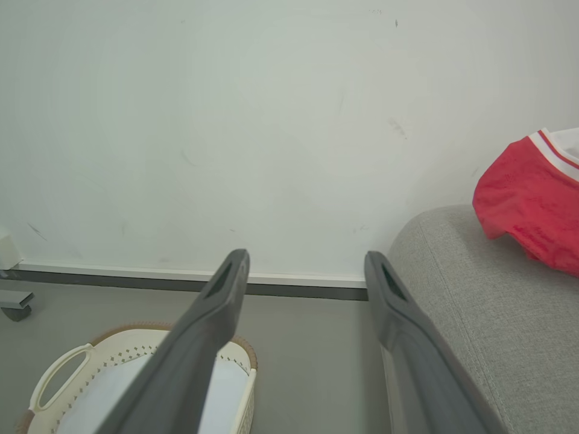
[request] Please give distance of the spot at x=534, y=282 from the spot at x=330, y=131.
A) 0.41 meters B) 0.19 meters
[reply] A)
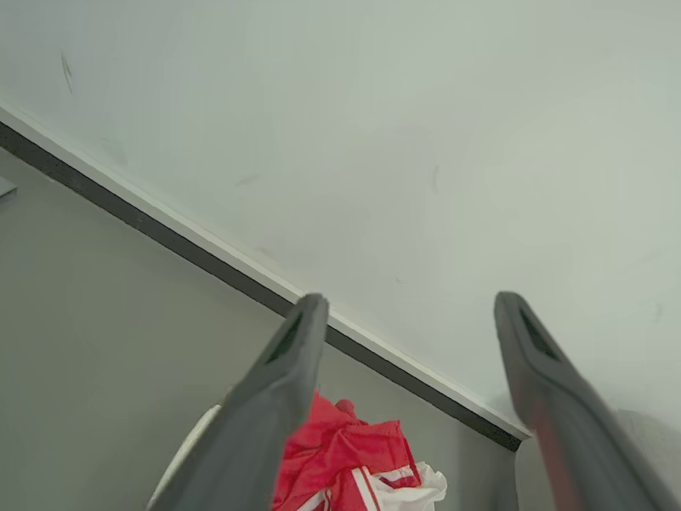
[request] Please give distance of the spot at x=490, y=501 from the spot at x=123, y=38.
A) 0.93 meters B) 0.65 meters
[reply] A)
